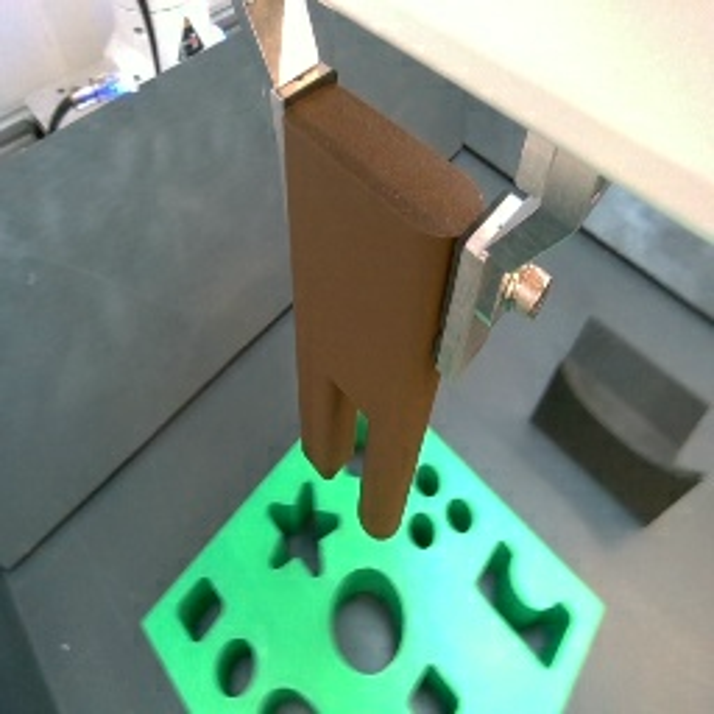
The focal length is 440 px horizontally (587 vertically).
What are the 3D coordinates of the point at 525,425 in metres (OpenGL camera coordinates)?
(0.177, -0.049, -0.435)

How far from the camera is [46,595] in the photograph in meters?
0.36

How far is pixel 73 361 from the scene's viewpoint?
36.9cm

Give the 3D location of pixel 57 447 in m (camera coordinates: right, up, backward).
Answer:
(-0.249, -0.056, -0.370)

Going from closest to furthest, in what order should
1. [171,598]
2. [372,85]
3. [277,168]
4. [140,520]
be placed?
[171,598]
[140,520]
[277,168]
[372,85]

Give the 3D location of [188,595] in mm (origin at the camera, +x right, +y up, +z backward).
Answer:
(-117, -128, -315)

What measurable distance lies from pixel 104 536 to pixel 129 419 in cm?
8.0

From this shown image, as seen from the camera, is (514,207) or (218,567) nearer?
(514,207)

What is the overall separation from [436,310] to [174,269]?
0.34 m

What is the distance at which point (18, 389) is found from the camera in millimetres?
346

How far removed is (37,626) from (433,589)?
12.35 inches

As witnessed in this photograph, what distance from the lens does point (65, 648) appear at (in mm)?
339

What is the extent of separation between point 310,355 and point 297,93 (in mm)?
82

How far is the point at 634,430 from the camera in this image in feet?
1.21

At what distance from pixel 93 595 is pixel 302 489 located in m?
0.19

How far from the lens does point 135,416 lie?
16.09 inches

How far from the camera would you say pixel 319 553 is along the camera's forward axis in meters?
0.37

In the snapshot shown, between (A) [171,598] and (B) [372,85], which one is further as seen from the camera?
(B) [372,85]

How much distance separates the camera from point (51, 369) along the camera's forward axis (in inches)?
14.14

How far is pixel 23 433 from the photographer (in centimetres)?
35.3

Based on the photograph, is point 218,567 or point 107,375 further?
point 107,375

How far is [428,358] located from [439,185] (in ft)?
0.14

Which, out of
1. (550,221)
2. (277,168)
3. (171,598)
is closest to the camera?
(550,221)
